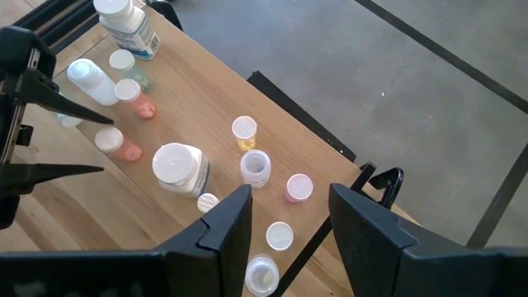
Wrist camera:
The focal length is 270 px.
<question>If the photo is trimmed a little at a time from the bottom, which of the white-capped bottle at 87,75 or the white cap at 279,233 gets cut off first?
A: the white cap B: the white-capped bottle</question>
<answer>A: the white cap</answer>
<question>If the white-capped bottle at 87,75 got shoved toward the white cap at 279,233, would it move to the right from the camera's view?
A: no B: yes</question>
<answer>B: yes</answer>
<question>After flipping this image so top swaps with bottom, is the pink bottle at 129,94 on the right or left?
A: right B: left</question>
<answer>B: left</answer>
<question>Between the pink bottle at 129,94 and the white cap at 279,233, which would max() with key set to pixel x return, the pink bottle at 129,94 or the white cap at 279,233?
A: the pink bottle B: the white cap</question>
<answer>B: the white cap</answer>
